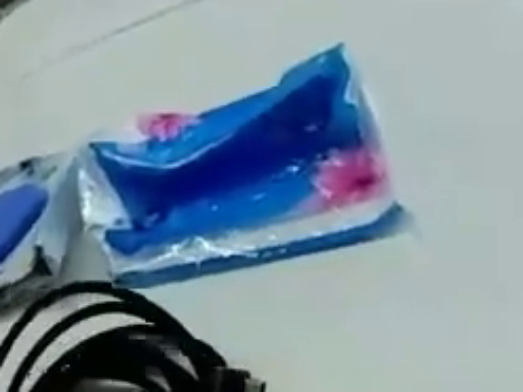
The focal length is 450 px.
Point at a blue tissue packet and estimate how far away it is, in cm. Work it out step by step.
Position in the image: (266, 178)
Endpoints: (95, 237), (378, 134)
Apparent size = √((378 - 95)² + (237 - 134)²) = 301 px
Real size ≈ 13.1 cm
Depth = focal length · real size / apparent size = 450 · 13.1 / 301 = 19.6 cm
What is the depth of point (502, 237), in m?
0.129
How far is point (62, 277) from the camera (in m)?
0.222
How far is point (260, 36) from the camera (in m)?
0.292
